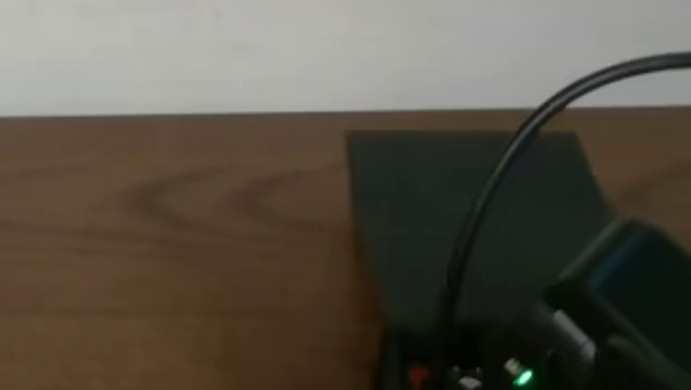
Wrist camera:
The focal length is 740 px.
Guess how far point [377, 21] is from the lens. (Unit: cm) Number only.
64.8

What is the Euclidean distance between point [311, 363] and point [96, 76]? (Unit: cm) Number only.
33.1

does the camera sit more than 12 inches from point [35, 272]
Yep

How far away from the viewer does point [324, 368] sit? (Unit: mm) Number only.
510

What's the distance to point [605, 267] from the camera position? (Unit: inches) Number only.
8.7

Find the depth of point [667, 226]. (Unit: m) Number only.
0.620

